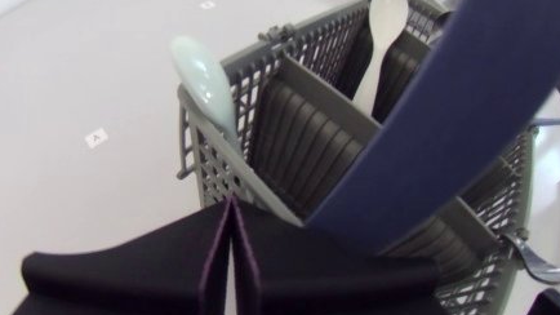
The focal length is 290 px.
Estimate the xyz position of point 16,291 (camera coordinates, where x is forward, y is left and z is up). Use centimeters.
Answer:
(12.8, 18.1, -10.3)

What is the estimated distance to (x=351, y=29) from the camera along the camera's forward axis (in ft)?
0.589

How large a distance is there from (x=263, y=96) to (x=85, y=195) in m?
0.153

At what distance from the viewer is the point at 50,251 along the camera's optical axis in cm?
15.3

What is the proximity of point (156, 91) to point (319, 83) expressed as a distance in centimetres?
17.7

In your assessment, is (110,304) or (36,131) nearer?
(110,304)

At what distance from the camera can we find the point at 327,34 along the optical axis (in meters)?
0.155

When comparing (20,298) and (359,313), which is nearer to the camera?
(359,313)

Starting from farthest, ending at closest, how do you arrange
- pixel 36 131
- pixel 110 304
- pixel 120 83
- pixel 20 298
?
pixel 120 83, pixel 36 131, pixel 20 298, pixel 110 304

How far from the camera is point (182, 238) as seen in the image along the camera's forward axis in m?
0.063

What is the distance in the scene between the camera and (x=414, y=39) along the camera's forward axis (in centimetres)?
17.3

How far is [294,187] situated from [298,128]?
41 millimetres

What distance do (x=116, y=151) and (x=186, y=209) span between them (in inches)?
3.01

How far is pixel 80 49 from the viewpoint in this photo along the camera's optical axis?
258mm

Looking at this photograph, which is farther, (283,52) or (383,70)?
(383,70)

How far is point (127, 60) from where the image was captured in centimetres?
26.1

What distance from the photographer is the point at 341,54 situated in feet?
0.617

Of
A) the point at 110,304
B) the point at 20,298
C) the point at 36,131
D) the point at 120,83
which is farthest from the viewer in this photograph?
the point at 120,83

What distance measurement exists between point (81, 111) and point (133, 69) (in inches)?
2.75

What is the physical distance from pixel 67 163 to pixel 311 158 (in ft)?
0.622

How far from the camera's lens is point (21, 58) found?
9.28 inches

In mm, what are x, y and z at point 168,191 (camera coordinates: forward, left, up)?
(200, 80, -26)

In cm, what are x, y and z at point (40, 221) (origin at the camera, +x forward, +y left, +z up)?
(16.1, 17.5, -5.2)
